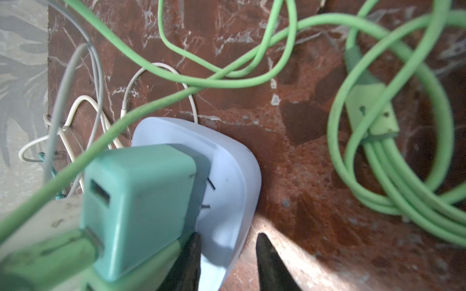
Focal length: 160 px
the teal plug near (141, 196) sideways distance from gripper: Left: 0.03 metres.
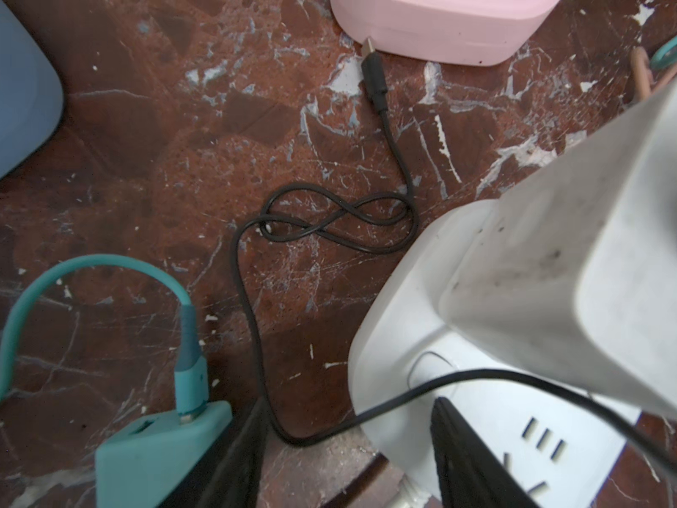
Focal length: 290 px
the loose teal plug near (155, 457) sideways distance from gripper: Left: 0.06 metres.
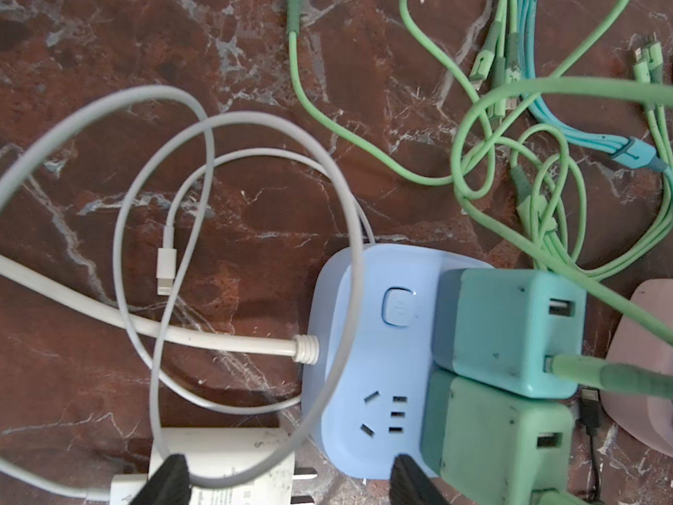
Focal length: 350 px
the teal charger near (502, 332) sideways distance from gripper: Right: 0.08 metres.
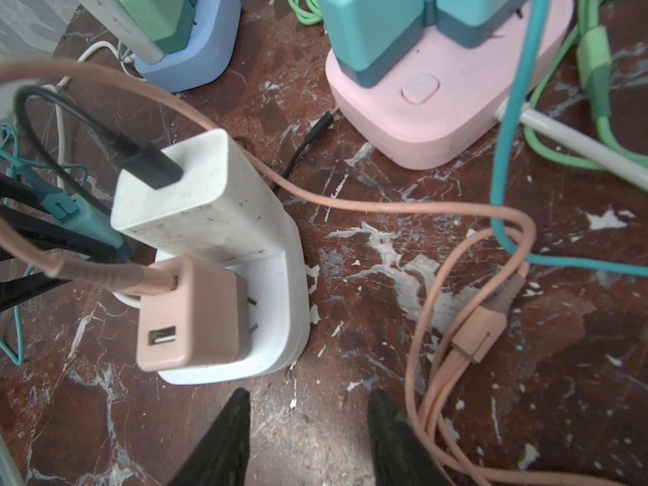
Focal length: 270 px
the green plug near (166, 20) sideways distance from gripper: Left: 0.11 metres.
